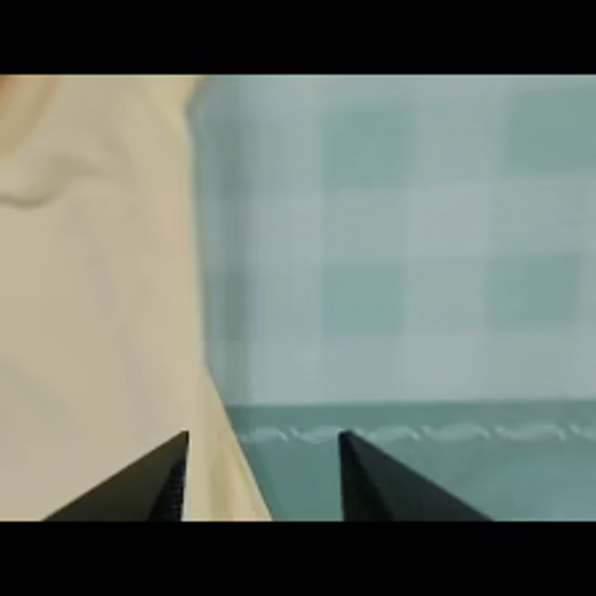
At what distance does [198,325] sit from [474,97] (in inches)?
7.13

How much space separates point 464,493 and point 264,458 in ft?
0.38

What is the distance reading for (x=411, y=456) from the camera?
0.34 metres

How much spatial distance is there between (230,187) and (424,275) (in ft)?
0.36

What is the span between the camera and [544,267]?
11.78 inches

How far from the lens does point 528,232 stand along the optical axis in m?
0.30

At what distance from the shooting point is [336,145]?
30.3cm

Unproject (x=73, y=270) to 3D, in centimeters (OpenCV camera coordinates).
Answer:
(-10.5, -3.5, 34.5)

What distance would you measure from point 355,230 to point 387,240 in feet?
0.06

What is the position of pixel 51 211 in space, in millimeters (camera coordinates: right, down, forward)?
(-114, -66, 338)

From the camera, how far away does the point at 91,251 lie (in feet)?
1.11

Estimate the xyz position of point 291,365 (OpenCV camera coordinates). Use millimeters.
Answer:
(18, 20, 343)

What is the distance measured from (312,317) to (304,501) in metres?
0.11

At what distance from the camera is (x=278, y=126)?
306 millimetres

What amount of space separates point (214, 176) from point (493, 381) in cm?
18.2

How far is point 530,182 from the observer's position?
0.29m

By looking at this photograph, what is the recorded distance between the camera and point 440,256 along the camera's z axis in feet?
1.01

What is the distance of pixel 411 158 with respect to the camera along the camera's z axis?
0.30 m
